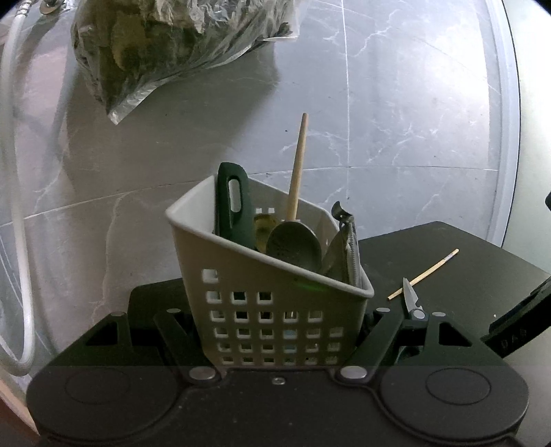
So how far away from us is the point at (88, 294) in this picture?
roughly 31.8 cm
Give me the depth of the point at (329, 74).
roughly 34.5 cm
Where along the depth axis is the point at (200, 39), counting from the camera?
roughly 16.2 cm
The point at (411, 138) is less than 22 cm from camera, true?
nope
